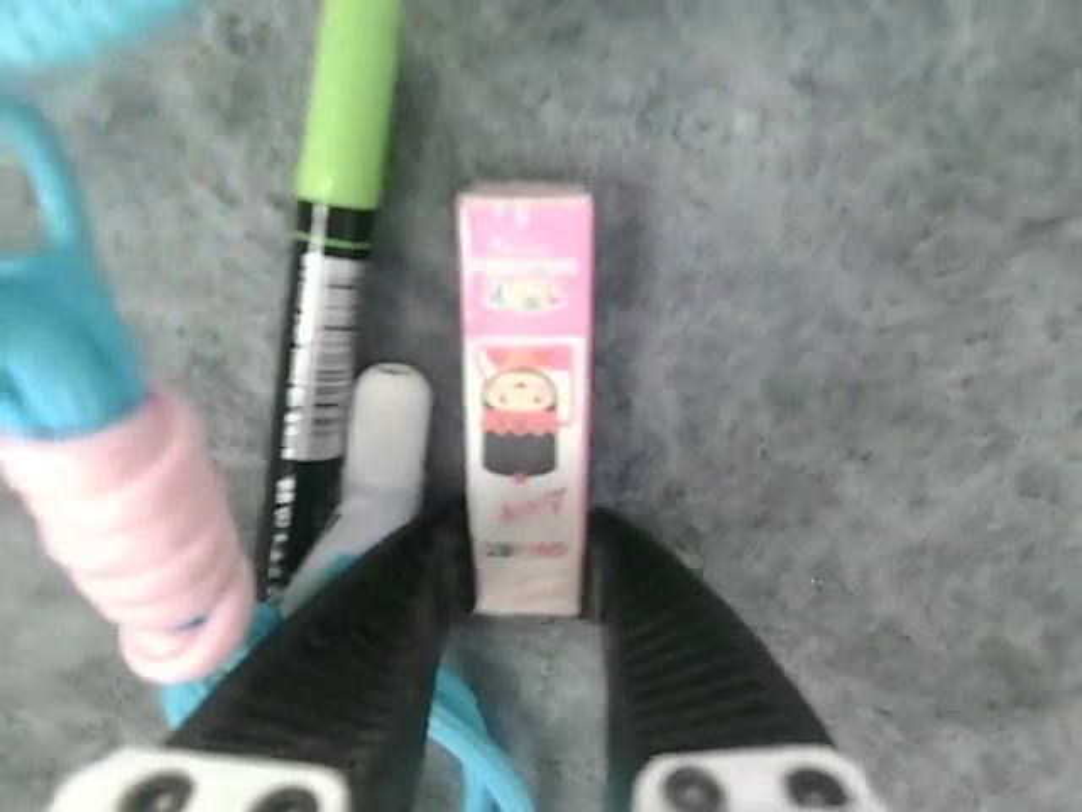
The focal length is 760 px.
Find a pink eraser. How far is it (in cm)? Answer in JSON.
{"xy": [524, 235], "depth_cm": 9.1}
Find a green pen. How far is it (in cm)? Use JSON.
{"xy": [340, 173], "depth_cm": 9.6}
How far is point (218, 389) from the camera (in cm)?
11.3
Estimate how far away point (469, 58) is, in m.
0.100
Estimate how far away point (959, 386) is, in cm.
11.9
